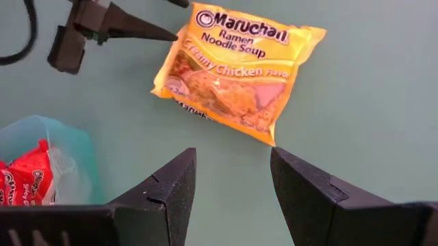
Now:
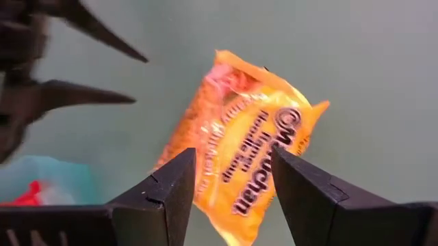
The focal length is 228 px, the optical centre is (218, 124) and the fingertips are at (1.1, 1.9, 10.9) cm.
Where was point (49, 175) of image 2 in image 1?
[54, 136]
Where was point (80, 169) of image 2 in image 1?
[82, 136]
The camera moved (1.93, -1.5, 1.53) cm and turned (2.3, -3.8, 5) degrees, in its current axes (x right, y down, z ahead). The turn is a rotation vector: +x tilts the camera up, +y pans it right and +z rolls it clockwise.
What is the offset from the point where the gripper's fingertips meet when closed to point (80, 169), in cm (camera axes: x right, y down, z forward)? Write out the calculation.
Same point in image 1: (82, 136)
Lens distortion: small
With the camera's turn undone = (82, 136) rotated by (-2.3, 3.8, -5) degrees = (103, 155)
Disparity in x = 103 - 80 = 23 px
Pixels from centre = 103 - 218 = -115 px
Depth = (focal length * move right - pixels from centre * move ahead) / disparity = (228 * 1.93 - (-115) * 1.53) / 23 = (440.04 - (-175.95)) / 23 = 615.99 / 23 = 26.8 cm
Right of the camera ~ -16.5 cm
Down from the camera ~ 5.5 cm
From the fingertips = (right, down, depth) - fingertips = (-16.5, 5.5, 26.8) - (1.1, 1.9, 10.9) = (-17.6, 3.6, 15.9) cm
Between the fingers? no
